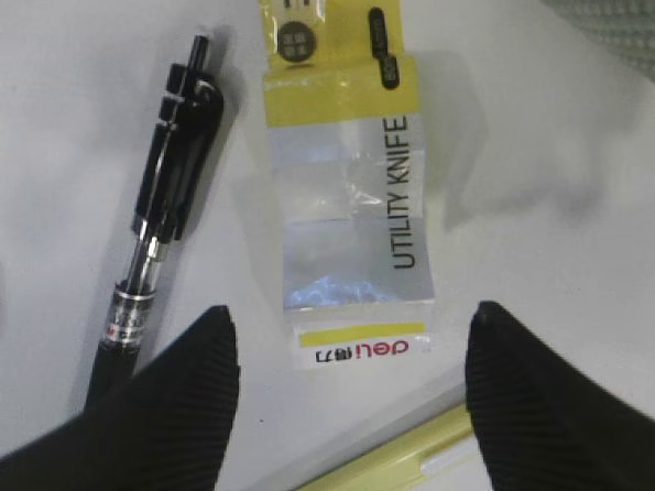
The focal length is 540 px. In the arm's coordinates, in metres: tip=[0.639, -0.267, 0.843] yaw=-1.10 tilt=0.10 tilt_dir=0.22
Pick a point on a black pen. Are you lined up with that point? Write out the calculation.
Black pen: pixel (192, 106)
Going straight down, the gripper lands at: (346, 278)
Gap right in the picture ≈ -0.041 m
Gap up in the picture ≈ 0.041 m
Picture right, in the arm's axes = (cos(yaw), sin(yaw)) = (cos(-1.10), sin(-1.10)) = (0.454, -0.891)
Picture up, in the arm's axes = (-sin(yaw), cos(yaw)) = (0.891, 0.454)
Move = gap right · picture right + gap up · picture up = -0.041 · (0.454, -0.891) + 0.041 · (0.891, 0.454) = (0.018, 0.055) m
Goal = tip + move = (0.639, -0.267) + (0.018, 0.055) = (0.657, -0.212) m
Length of the move = √(0.018² + 0.055²) = 0.058 m
Lined up (within 0.02 m)? 0.058 ≥ 0.02, so no
